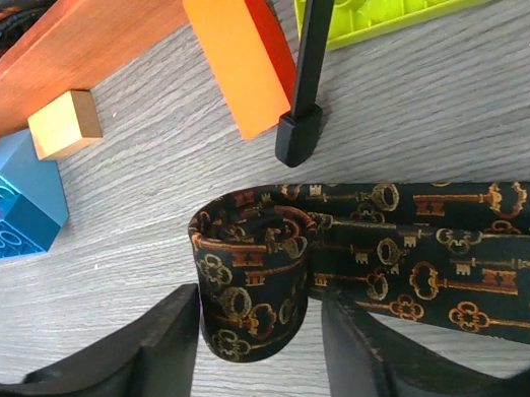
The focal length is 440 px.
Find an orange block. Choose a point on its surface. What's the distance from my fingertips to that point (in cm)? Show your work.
Where the fingertips would meet: at (256, 298), depth ≈ 14.9 cm
Orange block: at (235, 24), depth ≈ 14.8 cm
Ahead = object depth - fingertip depth = 14.8 - 14.9 = -0.1 cm
Right of the fingertips ≈ -0.7 cm
Down from the fingertips ≈ -9.3 cm
Distance = √(ahead² + right² + down²) = √((-0.1)² + (-0.7)² + (-9.3)²) = 9.3 cm
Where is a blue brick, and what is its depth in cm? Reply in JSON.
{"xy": [10, 173], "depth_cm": 24.1}
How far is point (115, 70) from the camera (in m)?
0.215
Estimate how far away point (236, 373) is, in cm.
21.4
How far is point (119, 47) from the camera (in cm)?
18.9
